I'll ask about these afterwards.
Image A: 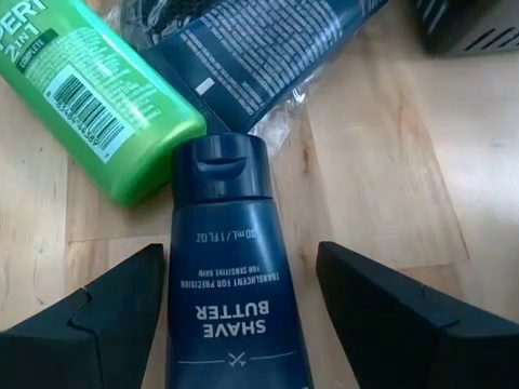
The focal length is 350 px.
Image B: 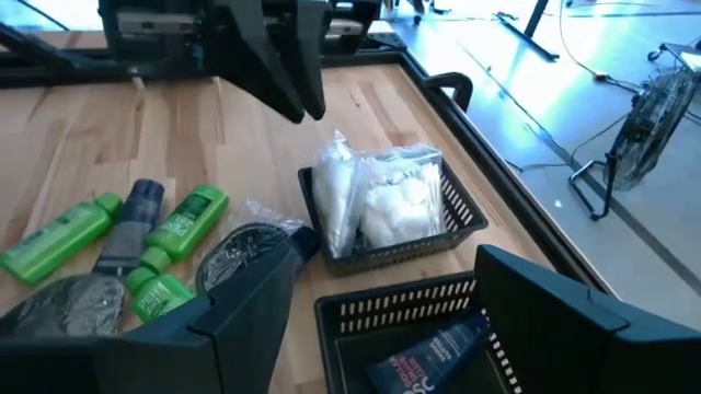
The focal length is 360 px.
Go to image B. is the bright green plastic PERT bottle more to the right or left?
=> left
